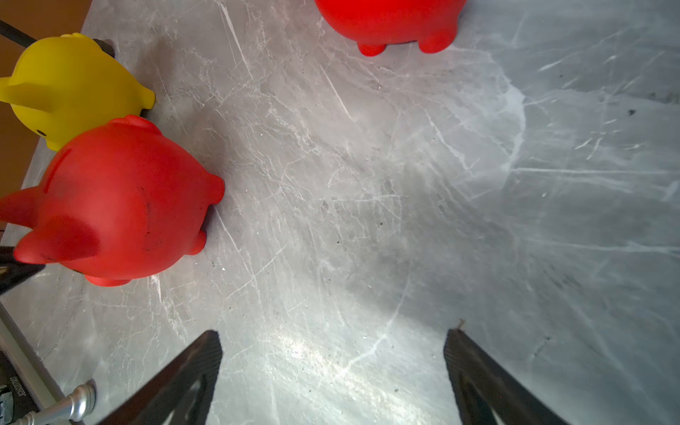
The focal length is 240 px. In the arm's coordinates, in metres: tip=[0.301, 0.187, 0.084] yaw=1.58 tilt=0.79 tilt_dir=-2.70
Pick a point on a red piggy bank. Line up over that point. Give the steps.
Red piggy bank: pixel (114, 210)
Going straight down, the gripper lands at: (376, 313)
Gap right in the image ≈ -0.151 m
Gap up in the image ≈ 0.061 m
Image right, in the arm's axes = (cos(yaw), sin(yaw)) = (cos(1.58), sin(1.58)) = (-0.009, 1.000)
Image up, in the arm's axes = (-sin(yaw), cos(yaw)) = (-1.000, -0.009)
Move = gap right * image right + gap up * image up = -0.151 * (-0.009, 1.000) + 0.061 * (-1.000, -0.009) = (-0.060, -0.152) m
Target = tip + move = (0.301, 0.187) + (-0.060, -0.152) = (0.241, 0.035) m
Length of the move = sqrt((-0.060)^2 + (-0.152)^2) = 0.163 m
Lined up before moving (within 0.02 m)? 0.163 >= 0.02, so no
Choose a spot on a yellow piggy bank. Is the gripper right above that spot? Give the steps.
Yellow piggy bank: pixel (69, 89)
Going straight down, the gripper lands at: (376, 313)
Gap right in the image ≈ -0.287 m
Gap up in the image ≈ 0.190 m
Image right, in the arm's axes = (cos(yaw), sin(yaw)) = (cos(1.58), sin(1.58)) = (-0.009, 1.000)
Image up, in the arm's axes = (-sin(yaw), cos(yaw)) = (-1.000, -0.009)
Move = gap right * image right + gap up * image up = -0.287 * (-0.009, 1.000) + 0.190 * (-1.000, -0.009) = (-0.187, -0.289) m
Target = tip + move = (0.301, 0.187) + (-0.187, -0.289) = (0.114, -0.102) m
Length of the move = sqrt((-0.187)^2 + (-0.289)^2) = 0.344 m
Lined up (within 0.02 m)? 0.344 >= 0.02, so no
